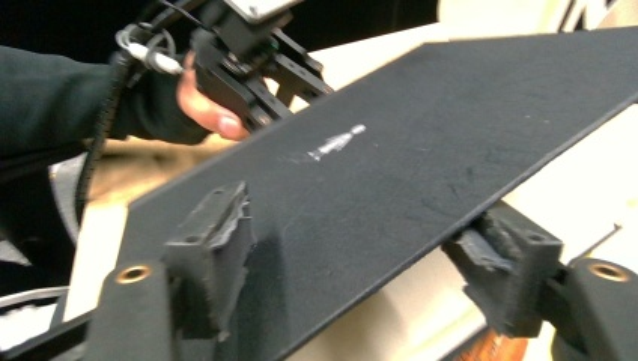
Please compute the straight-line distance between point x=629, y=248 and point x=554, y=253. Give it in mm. 260 millimeters.
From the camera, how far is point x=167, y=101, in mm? 261 millimeters.
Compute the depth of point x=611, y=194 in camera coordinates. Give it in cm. 28.1 centimeters.
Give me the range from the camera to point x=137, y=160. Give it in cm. 36.7 centimeters.
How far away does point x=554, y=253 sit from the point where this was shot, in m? 0.063 meters.
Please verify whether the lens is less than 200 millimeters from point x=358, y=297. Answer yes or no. Yes.
